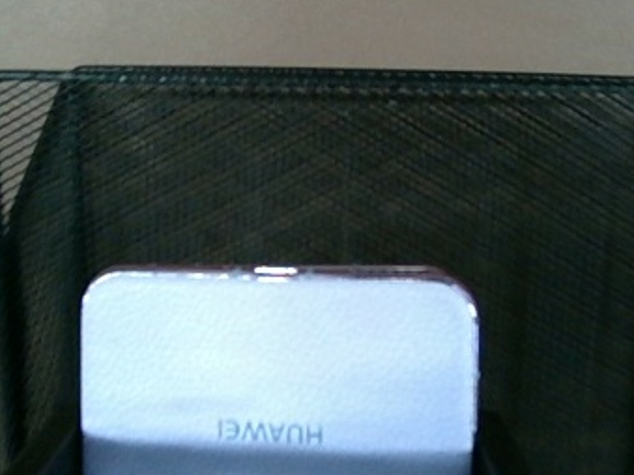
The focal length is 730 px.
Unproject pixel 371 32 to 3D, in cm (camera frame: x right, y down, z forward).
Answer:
(2.1, -7.9, 27.4)

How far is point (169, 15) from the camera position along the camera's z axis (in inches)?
10.77

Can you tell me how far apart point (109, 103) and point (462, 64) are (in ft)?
0.455

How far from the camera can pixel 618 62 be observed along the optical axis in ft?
0.900

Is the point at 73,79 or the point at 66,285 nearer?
the point at 73,79

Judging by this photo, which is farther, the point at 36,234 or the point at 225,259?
the point at 225,259

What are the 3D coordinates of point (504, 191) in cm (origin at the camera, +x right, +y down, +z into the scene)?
(7.5, -1.9, 28.7)

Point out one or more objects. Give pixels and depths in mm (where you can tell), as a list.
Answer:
- squarish pale lilac-white phone (279,356): 135 mm
- black mesh basket (365,169)

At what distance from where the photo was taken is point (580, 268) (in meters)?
0.294

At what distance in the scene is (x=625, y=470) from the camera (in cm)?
31.6

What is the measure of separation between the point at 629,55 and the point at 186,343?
0.720ft

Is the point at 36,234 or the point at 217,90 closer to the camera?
the point at 36,234

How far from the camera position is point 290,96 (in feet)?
0.915

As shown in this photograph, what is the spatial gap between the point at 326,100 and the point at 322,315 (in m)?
0.160

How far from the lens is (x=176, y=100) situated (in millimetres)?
280

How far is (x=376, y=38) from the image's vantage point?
0.899 feet

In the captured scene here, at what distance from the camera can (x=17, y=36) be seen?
0.907ft

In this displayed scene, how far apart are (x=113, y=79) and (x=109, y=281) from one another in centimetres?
15.8
